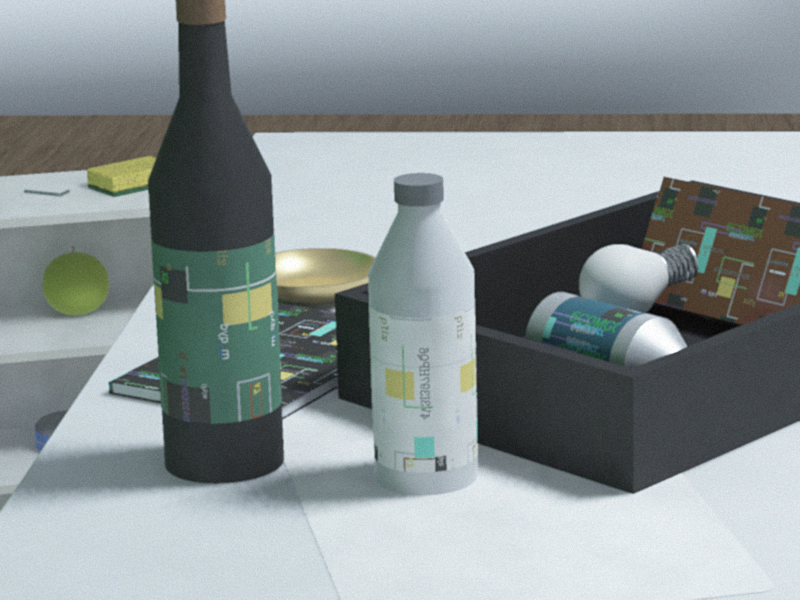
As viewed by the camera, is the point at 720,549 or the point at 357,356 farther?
the point at 357,356

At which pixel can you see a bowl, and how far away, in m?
(319, 273), 1.922 m

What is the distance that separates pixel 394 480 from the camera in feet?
4.92

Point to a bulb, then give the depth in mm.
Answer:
(635,274), 1665 mm

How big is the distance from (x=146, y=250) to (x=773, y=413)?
1658 mm

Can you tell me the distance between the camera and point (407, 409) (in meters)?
1.48

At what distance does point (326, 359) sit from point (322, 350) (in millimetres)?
20

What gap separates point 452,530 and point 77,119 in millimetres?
4988

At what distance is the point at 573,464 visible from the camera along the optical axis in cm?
151.8

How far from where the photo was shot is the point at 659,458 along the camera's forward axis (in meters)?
1.50

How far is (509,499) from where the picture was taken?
148.5 cm

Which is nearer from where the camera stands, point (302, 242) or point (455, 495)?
point (455, 495)

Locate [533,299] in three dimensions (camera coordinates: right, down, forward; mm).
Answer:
(96, 0, 1770)

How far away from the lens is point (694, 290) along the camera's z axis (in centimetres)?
176.6

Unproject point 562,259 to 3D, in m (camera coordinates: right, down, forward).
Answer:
(0.118, -0.029, 1.784)

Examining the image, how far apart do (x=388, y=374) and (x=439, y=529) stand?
0.333 feet

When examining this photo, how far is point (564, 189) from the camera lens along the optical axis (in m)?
2.17

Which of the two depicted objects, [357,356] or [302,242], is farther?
[302,242]

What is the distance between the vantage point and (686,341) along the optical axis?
5.740 ft
